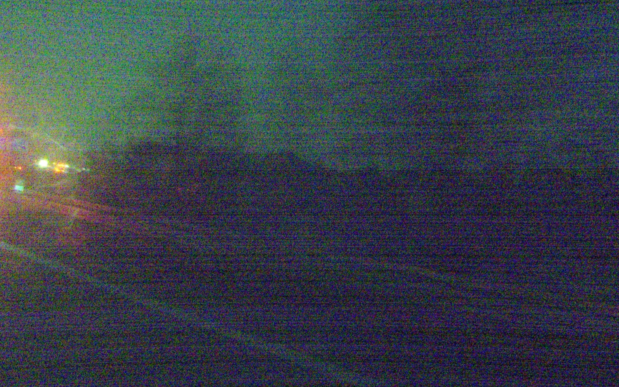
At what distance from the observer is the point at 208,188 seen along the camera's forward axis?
17543mm

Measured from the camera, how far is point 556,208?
1187 centimetres

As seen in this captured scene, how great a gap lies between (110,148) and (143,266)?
15.9 meters

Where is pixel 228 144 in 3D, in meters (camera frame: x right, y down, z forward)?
(-3.01, -1.74, 15.49)

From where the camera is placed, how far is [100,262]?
8.79 metres

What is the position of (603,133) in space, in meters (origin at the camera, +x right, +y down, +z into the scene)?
(5.99, -1.17, 8.42)

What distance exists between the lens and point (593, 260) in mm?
9478

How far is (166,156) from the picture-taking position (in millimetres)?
16407

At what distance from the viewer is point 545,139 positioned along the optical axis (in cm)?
1167

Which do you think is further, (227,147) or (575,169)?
(227,147)

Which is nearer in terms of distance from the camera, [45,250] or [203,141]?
[45,250]

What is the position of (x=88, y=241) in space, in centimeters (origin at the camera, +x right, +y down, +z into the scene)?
(-615, 129, 1157)

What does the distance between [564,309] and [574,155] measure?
20.6 feet

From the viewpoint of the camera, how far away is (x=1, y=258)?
25.1ft

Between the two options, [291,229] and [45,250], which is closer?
[45,250]

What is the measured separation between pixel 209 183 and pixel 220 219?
5.50ft

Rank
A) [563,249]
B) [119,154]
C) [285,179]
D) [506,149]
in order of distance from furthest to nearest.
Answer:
1. [119,154]
2. [285,179]
3. [506,149]
4. [563,249]

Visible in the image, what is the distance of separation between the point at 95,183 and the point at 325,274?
20.5 metres

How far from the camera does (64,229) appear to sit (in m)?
12.5

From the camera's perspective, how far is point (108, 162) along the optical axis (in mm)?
24186

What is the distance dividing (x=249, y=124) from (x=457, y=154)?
8223 millimetres

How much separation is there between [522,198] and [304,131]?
25.2ft

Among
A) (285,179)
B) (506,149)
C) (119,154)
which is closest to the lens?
(506,149)
